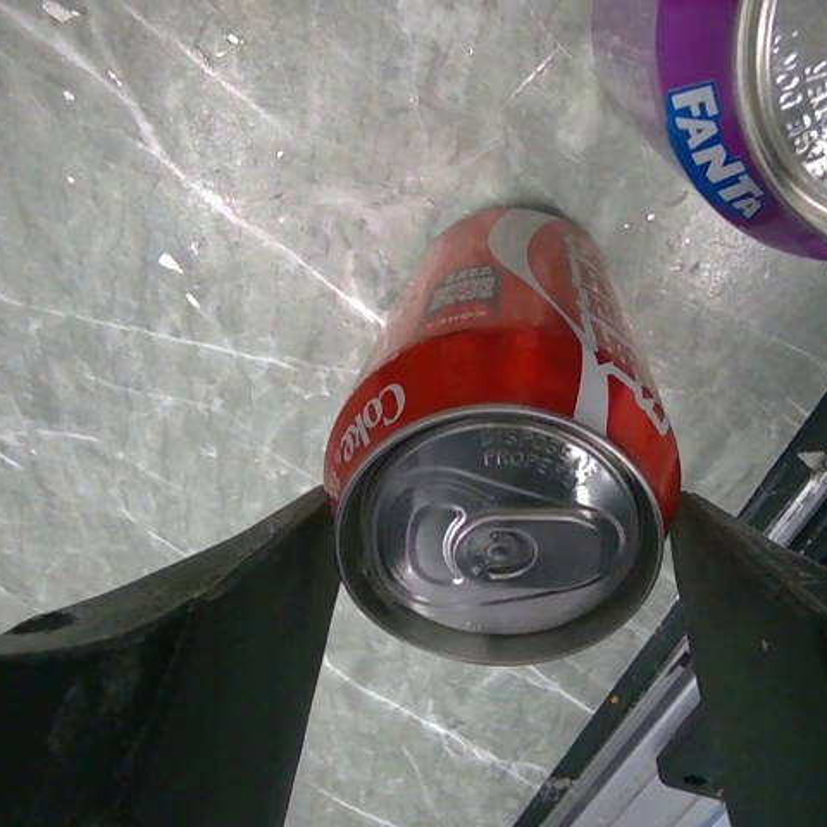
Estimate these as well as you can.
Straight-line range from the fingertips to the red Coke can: 5.3 cm.
